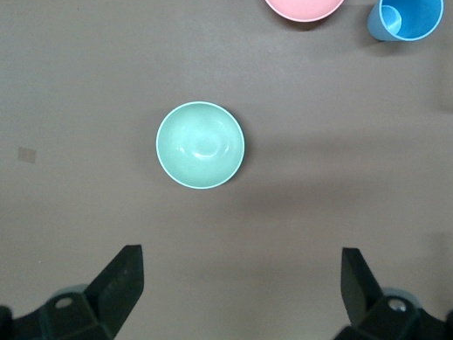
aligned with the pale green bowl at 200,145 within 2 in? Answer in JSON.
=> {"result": false}
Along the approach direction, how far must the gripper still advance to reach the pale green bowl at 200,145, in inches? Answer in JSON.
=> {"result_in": 15.7}
